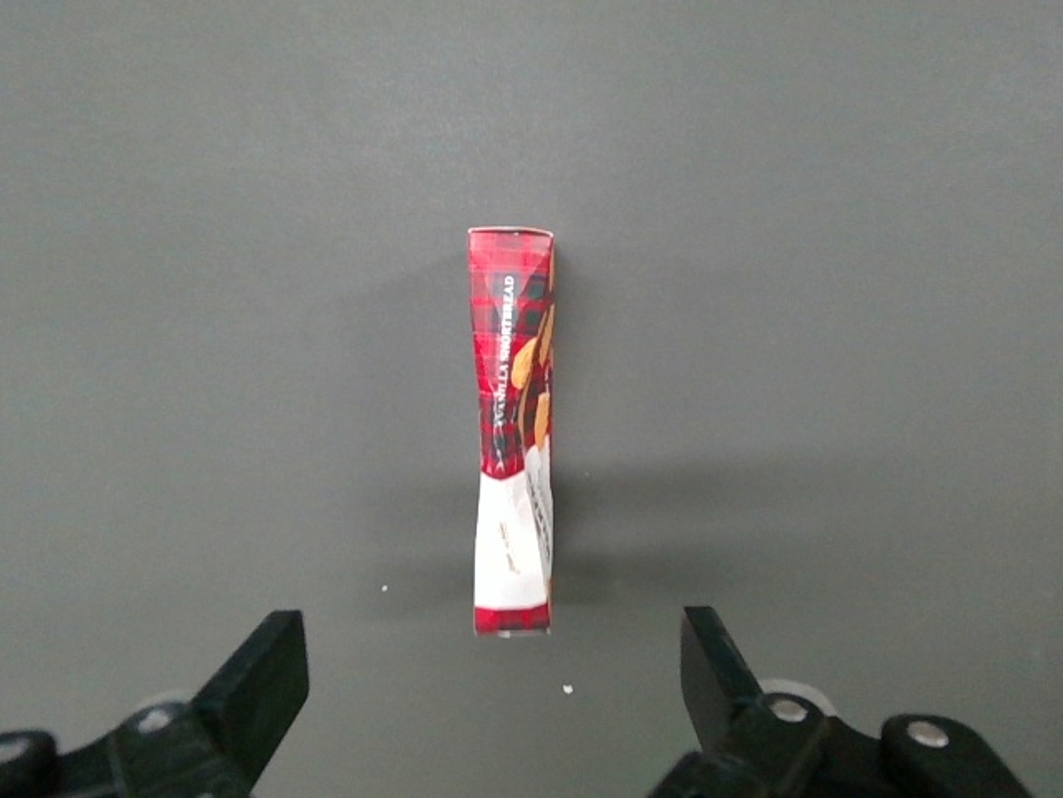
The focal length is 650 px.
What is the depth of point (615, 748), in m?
0.475
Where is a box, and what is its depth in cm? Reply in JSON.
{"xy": [512, 433], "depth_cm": 32.2}
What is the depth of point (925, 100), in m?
0.394
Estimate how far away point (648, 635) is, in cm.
45.8
